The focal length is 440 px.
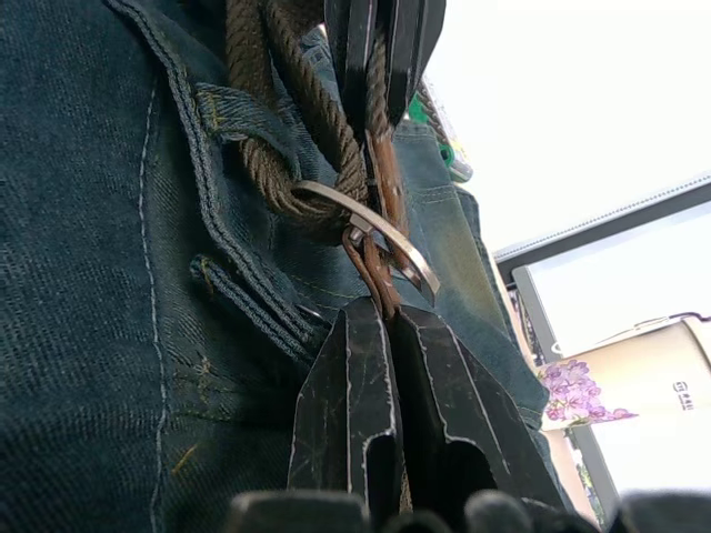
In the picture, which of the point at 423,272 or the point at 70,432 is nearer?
the point at 70,432

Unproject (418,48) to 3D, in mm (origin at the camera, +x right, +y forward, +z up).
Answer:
(16, 118, 60)

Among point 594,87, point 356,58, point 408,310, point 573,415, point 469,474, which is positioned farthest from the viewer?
point 594,87

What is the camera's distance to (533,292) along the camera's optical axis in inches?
30.71

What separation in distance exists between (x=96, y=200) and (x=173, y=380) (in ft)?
0.13

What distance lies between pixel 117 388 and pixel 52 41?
0.08 meters

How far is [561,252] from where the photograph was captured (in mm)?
779

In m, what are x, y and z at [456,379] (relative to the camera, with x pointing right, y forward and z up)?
(0.015, 0.069, -0.017)

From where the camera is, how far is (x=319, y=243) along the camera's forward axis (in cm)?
10.4

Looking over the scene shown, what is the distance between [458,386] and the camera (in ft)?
0.22

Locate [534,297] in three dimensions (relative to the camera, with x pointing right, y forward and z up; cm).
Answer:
(31.4, 78.0, -4.8)

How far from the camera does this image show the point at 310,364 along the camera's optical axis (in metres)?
0.10

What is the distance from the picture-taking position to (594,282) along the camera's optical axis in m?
0.76

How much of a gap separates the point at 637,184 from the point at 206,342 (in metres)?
0.83

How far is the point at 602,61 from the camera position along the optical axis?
72.3 centimetres

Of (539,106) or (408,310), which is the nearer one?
(408,310)

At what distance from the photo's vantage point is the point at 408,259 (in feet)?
0.31

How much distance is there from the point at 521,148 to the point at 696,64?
282mm

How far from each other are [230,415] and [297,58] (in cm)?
8.6

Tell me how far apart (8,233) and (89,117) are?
3.6 centimetres

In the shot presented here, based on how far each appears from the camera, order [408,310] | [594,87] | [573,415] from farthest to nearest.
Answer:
1. [594,87]
2. [573,415]
3. [408,310]

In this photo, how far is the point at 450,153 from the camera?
0.43m

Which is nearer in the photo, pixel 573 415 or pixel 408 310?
pixel 408 310
